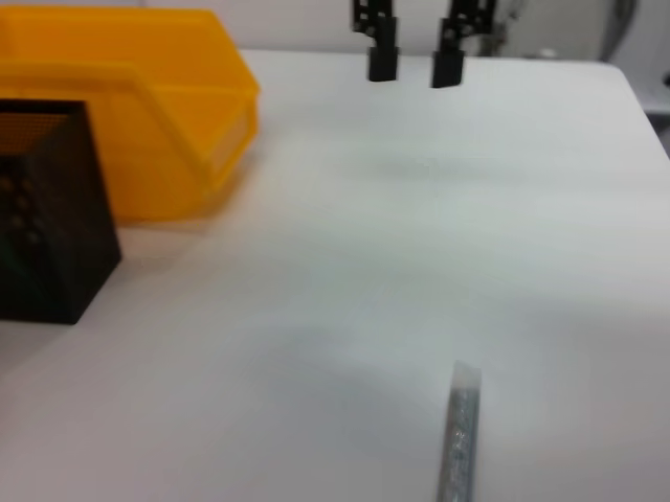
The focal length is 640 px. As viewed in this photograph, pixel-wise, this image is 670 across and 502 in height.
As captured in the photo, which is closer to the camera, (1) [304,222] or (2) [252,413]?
(2) [252,413]

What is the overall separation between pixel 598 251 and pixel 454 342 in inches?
5.49

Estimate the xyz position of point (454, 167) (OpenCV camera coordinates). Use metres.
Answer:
(0.106, -0.072, 0.534)

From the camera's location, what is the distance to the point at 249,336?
363mm

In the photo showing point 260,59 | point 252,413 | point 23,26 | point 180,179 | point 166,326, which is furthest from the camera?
point 260,59

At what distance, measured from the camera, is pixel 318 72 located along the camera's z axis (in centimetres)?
74.9

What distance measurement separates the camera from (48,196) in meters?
0.338

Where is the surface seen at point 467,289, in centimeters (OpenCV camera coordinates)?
(8.6, 2.2, 39.4)

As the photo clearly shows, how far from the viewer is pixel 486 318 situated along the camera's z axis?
0.371 meters

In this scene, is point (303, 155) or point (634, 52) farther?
point (634, 52)

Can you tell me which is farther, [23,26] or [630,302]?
[23,26]

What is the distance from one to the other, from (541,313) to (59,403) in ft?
0.878

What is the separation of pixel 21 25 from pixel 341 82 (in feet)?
1.084

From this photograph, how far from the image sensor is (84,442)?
304 millimetres

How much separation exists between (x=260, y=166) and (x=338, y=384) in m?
0.266

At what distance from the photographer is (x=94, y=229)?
38.9 cm

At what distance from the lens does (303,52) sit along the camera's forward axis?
0.820 meters

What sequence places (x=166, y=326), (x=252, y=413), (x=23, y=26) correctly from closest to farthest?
(x=252, y=413) < (x=166, y=326) < (x=23, y=26)

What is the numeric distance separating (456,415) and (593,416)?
0.065m

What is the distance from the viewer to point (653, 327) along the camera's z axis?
1.186 ft

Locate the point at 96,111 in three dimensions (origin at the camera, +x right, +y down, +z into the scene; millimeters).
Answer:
(-149, -92, 415)

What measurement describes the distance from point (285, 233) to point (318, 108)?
0.802 ft

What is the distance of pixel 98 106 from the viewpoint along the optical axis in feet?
1.354
